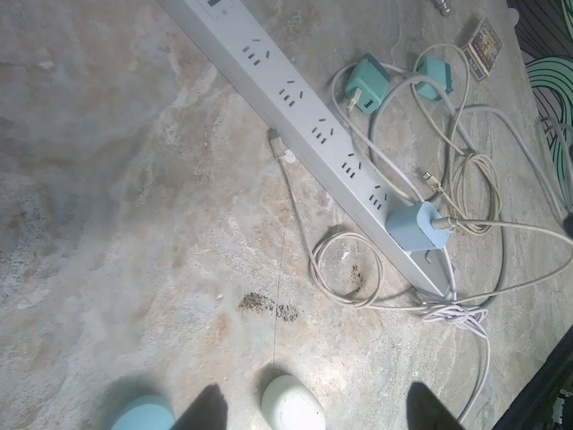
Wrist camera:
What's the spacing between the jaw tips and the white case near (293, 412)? 16.1cm
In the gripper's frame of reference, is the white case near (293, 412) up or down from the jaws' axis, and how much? down by 13.8cm
